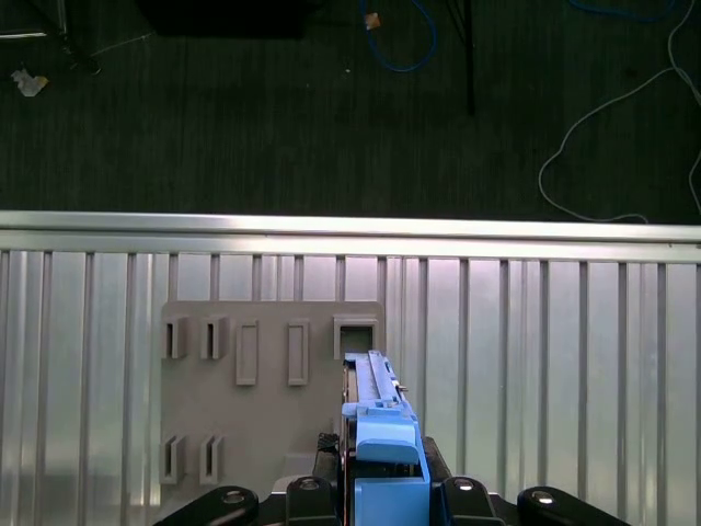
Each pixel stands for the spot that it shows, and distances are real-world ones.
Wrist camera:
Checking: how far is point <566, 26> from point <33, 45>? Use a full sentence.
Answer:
distance from point <566, 26> to point <33, 45> is roughly 1.56 meters
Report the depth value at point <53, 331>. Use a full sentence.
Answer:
The z-distance from the camera to point <53, 331> is 0.40 meters.
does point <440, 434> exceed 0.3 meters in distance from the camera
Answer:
Yes
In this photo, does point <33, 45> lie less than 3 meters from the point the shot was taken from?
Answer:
Yes
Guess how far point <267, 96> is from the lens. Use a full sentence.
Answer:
From the viewpoint of this photo, point <267, 96> is 1.25 meters away.
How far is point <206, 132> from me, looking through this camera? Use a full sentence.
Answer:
Point <206, 132> has a depth from the camera of 1.24 meters.
